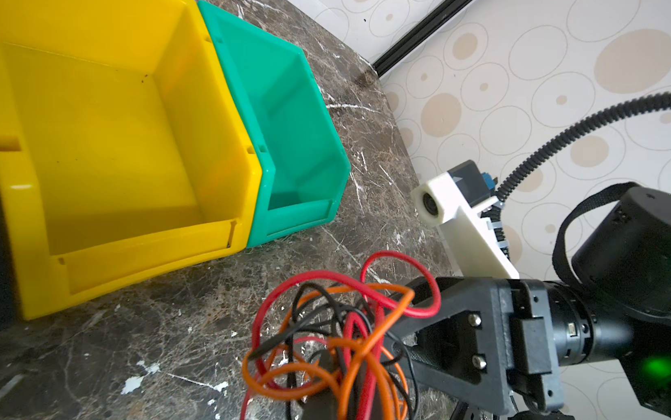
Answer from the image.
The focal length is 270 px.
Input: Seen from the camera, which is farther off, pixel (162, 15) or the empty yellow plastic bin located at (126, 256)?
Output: pixel (162, 15)
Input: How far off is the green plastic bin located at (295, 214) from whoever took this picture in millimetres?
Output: 262 millimeters
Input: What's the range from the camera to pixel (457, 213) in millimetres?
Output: 196 millimeters
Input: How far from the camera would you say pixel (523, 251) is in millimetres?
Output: 599 millimeters
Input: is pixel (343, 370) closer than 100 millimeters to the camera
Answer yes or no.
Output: yes
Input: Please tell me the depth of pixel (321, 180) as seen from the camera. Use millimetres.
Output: 314 millimeters
